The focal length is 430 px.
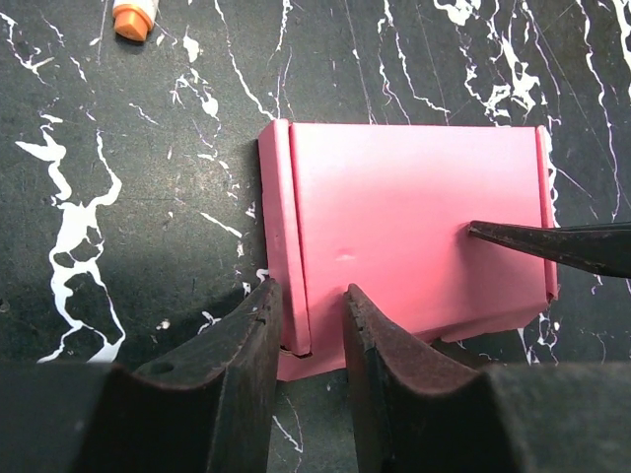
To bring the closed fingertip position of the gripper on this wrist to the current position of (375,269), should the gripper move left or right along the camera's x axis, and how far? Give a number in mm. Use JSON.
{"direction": "right", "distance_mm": 24}

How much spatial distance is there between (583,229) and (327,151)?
0.292ft

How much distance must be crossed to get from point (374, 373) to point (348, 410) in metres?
0.112

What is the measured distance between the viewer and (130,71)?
149 mm

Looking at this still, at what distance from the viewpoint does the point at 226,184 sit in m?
0.161

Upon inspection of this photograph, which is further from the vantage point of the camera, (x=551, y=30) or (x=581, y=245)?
(x=551, y=30)

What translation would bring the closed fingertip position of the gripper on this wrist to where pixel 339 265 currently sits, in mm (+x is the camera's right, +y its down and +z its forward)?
(10, -9, 0)

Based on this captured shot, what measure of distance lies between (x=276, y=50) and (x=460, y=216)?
0.099m

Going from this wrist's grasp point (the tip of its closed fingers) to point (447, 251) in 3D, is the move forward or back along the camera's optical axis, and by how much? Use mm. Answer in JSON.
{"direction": "forward", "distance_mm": 19}

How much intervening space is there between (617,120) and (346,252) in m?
0.213

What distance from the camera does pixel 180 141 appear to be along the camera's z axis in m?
0.155

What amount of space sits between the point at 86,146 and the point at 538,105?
0.715ft

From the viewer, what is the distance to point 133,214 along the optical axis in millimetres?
148

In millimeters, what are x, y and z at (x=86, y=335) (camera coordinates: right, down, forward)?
(-76, 33, 141)

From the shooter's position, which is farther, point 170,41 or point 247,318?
point 170,41

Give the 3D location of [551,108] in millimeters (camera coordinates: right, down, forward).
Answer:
(129, -70, 231)

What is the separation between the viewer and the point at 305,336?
14.3cm

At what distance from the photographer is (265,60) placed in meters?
0.168

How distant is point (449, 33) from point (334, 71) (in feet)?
0.222

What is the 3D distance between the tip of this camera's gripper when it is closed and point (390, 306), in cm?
3.2

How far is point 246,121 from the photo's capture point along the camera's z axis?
16.5 cm

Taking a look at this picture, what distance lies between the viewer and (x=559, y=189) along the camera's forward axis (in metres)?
0.231

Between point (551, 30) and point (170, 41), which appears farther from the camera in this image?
point (551, 30)

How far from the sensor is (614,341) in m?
0.245

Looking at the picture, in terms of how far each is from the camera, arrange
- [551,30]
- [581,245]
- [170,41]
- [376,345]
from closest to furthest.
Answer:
[376,345], [581,245], [170,41], [551,30]

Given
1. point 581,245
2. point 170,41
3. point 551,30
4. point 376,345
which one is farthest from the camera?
point 551,30

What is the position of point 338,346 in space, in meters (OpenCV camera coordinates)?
(0.008, 0.039, 0.150)
